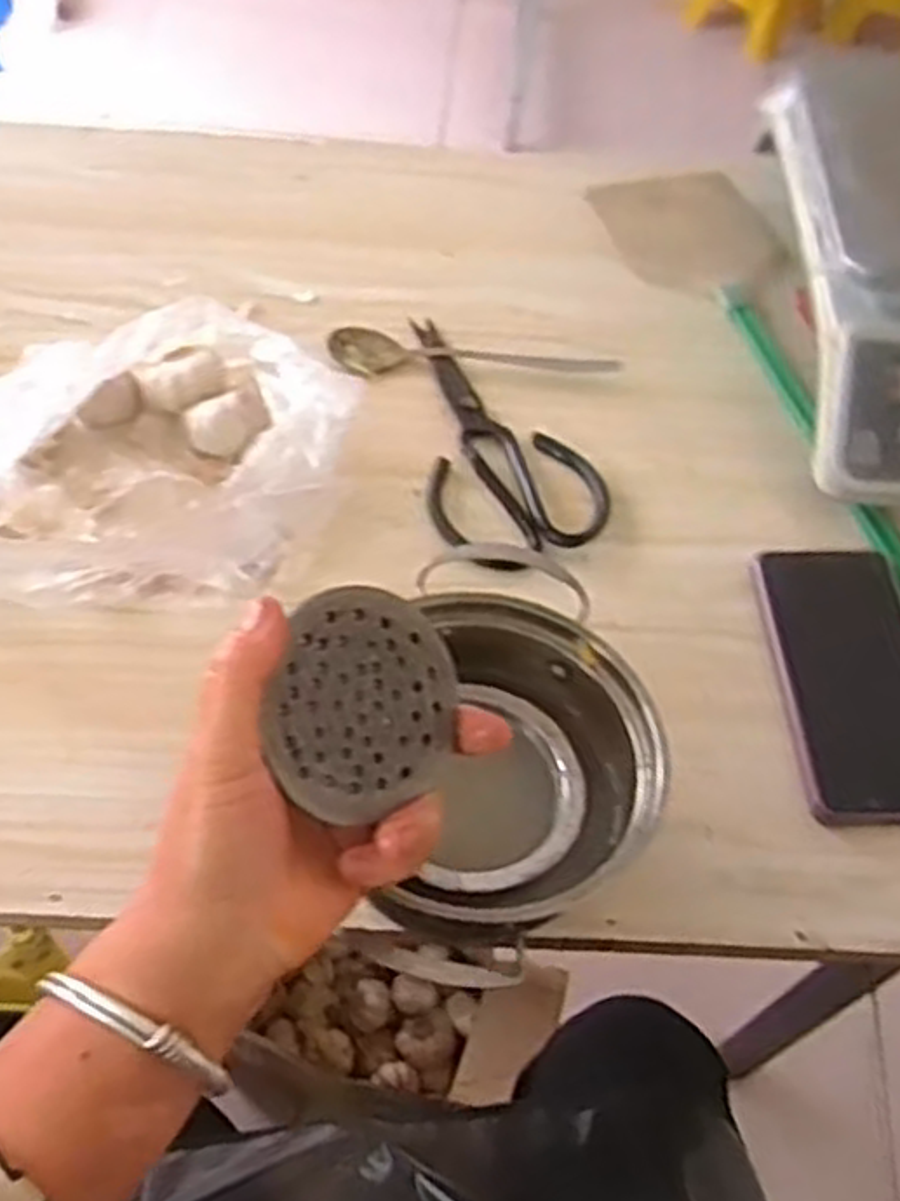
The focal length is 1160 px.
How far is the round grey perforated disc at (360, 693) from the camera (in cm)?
40.5
